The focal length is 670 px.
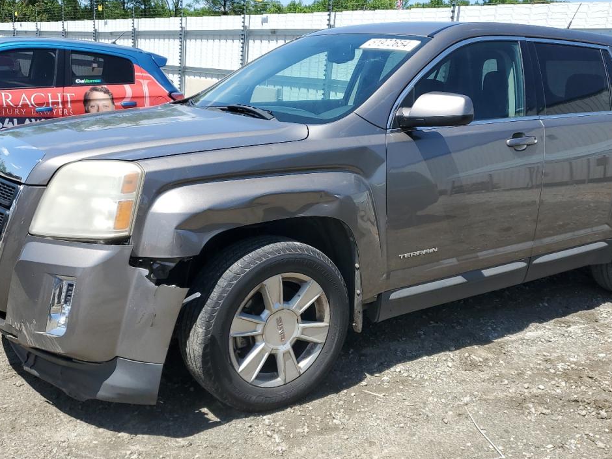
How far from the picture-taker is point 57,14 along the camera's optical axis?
119 feet

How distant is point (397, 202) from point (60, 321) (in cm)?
166

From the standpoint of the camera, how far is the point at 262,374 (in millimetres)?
3195

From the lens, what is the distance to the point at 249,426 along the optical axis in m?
3.11

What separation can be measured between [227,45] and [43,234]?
45.3ft

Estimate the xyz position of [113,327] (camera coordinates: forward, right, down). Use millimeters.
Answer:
(2746, -777, 398)

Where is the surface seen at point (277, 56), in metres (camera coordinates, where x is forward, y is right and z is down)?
(4.29, -0.18, -1.10)

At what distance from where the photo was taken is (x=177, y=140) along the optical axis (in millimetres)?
2960

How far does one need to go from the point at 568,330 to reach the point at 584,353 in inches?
14.9

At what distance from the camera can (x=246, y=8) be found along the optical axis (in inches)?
613

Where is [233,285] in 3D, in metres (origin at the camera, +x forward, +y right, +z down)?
(2.90, -0.31, 0.24)

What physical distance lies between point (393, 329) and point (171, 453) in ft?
5.92

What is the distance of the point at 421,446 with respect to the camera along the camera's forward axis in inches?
118

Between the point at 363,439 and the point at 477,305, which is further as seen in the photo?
the point at 477,305

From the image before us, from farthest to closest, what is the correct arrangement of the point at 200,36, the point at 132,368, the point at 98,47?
the point at 200,36, the point at 98,47, the point at 132,368

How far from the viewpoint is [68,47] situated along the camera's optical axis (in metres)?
7.99

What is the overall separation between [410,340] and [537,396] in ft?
2.85

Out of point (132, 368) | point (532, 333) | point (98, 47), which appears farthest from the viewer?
point (98, 47)

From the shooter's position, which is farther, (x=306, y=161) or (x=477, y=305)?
(x=477, y=305)

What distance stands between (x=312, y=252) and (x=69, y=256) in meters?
1.06

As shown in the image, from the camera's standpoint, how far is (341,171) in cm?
320

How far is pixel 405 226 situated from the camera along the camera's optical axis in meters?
3.43

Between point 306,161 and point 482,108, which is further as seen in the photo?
point 482,108
